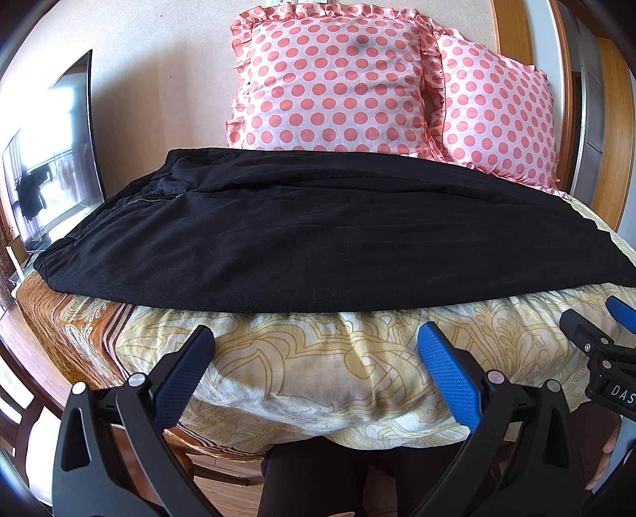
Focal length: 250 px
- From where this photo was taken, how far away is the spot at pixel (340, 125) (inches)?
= 18.0
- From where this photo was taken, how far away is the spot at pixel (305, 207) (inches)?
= 9.6
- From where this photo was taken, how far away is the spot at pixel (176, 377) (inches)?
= 2.8
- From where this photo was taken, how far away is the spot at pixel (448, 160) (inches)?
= 19.3
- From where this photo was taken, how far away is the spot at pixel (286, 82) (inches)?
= 17.0
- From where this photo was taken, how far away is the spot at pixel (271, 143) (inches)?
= 19.2
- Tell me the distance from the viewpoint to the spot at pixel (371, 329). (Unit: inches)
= 4.8
